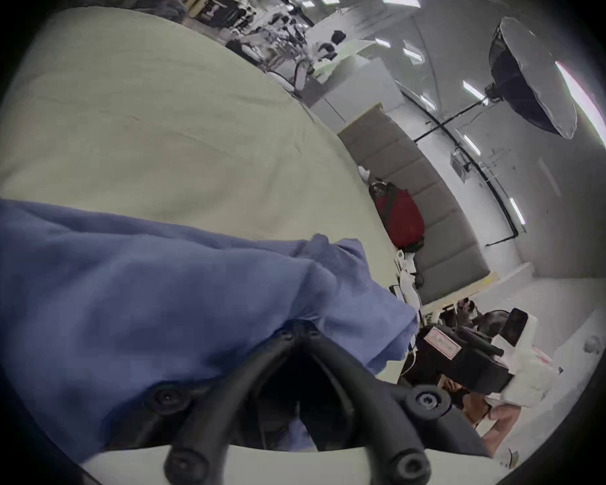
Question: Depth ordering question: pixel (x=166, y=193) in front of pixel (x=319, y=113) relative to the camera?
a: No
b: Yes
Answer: b

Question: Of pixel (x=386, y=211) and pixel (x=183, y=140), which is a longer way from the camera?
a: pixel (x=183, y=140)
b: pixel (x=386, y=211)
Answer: b

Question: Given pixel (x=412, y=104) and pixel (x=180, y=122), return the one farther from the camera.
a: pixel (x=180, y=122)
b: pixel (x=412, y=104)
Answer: b

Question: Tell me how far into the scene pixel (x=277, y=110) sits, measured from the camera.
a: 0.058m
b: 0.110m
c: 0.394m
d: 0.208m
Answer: c

